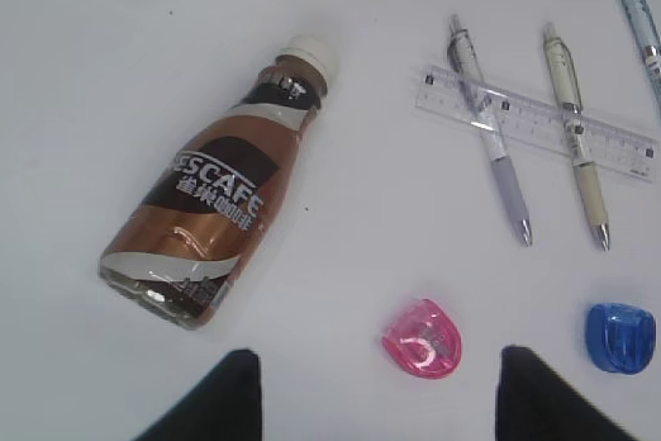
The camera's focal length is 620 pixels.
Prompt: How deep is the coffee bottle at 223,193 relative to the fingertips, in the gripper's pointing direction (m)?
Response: 0.172

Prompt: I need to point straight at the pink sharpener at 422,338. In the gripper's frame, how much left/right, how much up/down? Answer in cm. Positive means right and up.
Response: (+2.5, -10.6)

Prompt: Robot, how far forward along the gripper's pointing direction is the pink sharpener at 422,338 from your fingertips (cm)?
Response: 19.6

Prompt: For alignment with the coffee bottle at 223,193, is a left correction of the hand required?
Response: Yes.

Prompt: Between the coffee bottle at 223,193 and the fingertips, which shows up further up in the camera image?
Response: The coffee bottle at 223,193.

